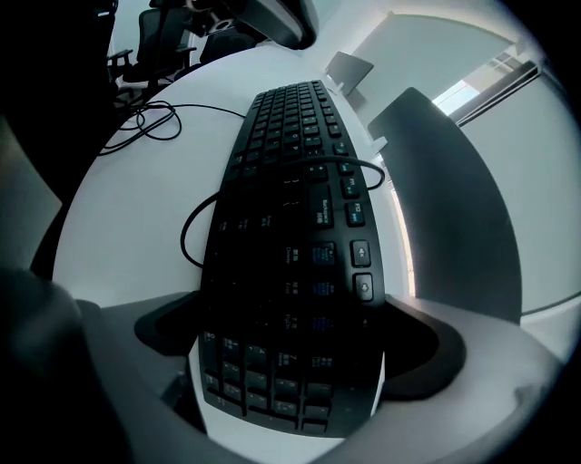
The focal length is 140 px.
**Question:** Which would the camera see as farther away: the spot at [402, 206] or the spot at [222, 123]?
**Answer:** I think the spot at [402, 206].

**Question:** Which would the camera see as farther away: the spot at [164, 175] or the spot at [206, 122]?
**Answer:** I think the spot at [206, 122].

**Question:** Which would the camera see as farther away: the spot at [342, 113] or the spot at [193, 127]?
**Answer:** I think the spot at [342, 113].

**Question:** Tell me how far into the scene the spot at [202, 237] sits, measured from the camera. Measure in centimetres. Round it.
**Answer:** Depth: 11 centimeters.

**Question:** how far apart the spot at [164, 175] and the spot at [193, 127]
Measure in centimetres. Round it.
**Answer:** About 9 centimeters apart.

